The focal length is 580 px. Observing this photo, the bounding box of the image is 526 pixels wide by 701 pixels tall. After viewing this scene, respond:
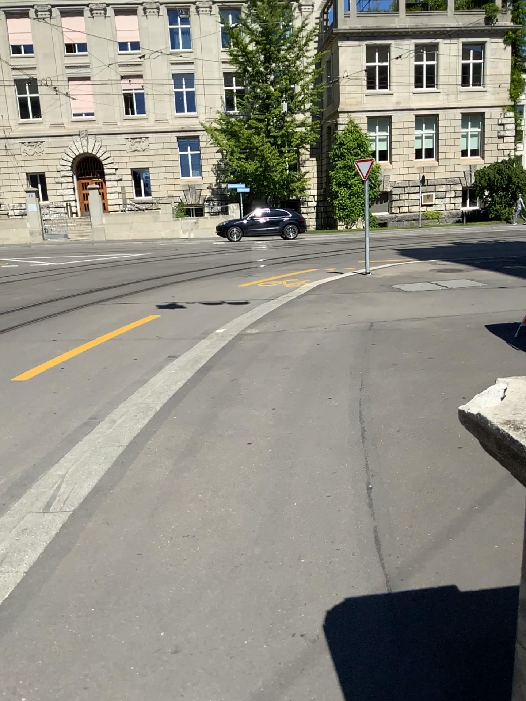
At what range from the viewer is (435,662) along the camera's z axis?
1.81 metres

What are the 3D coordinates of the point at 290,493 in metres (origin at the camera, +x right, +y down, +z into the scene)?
(0.13, 0.73, 2.93)

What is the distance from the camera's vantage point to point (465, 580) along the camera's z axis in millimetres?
2182

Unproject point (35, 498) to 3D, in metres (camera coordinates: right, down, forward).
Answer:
(-1.20, 0.79, 3.08)

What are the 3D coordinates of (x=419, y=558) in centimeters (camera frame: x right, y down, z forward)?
(62, 84, 233)

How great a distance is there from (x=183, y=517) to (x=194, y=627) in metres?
0.79

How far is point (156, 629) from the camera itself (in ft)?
6.62

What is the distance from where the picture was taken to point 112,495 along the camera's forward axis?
3078 mm

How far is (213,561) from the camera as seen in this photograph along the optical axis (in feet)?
7.86

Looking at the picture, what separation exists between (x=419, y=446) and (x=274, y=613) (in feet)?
5.34

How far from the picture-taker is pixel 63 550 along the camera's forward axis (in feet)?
8.54

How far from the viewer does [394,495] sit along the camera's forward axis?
2.84 meters

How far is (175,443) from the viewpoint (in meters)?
3.69

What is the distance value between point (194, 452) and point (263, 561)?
127 cm

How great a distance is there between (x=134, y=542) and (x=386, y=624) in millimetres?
1176

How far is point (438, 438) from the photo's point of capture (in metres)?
3.48

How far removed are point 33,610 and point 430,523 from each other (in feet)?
5.45
